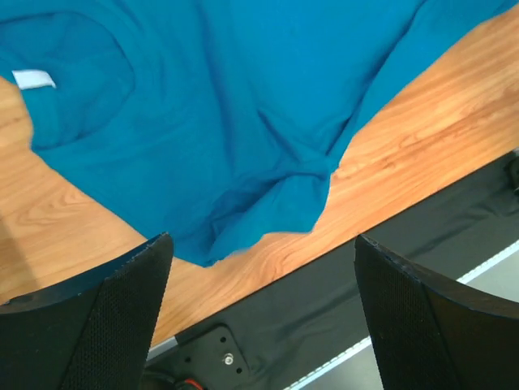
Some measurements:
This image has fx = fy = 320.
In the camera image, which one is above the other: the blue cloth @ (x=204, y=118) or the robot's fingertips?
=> the blue cloth @ (x=204, y=118)
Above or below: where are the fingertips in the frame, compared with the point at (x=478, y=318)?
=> above
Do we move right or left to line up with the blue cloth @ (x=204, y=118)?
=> left
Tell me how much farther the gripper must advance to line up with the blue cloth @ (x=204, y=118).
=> 0.187 m
